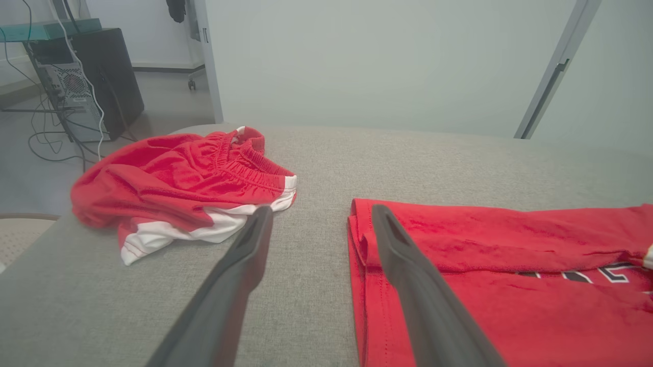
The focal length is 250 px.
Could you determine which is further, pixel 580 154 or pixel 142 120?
pixel 142 120

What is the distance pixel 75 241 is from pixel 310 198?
0.23m

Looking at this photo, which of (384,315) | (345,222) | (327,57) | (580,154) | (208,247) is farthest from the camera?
(327,57)

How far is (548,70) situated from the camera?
71.0cm

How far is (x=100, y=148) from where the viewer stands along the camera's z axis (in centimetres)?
120.6

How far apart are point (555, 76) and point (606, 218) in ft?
2.22

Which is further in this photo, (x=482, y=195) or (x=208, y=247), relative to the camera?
(x=482, y=195)

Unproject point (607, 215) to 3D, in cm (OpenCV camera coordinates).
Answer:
(32.2, 4.3, 27.3)

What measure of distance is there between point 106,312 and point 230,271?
0.19m

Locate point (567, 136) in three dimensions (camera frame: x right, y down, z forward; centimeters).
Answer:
(79.8, -13.7, 80.9)

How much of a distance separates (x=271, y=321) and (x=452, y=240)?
164 mm

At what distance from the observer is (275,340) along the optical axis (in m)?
0.17

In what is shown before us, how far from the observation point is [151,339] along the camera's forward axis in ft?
0.56

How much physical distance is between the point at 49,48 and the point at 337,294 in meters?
1.42

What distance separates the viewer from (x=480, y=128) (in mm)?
807

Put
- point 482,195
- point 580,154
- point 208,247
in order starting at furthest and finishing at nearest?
point 580,154 > point 482,195 > point 208,247

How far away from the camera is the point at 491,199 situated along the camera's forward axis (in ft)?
0.98

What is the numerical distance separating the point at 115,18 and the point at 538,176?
3162 millimetres

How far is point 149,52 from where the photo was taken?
2.34 meters

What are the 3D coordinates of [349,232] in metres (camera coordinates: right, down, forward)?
(0.023, 0.053, 0.247)

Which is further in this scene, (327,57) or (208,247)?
(327,57)

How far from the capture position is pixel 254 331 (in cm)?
17.9

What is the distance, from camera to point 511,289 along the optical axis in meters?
0.20
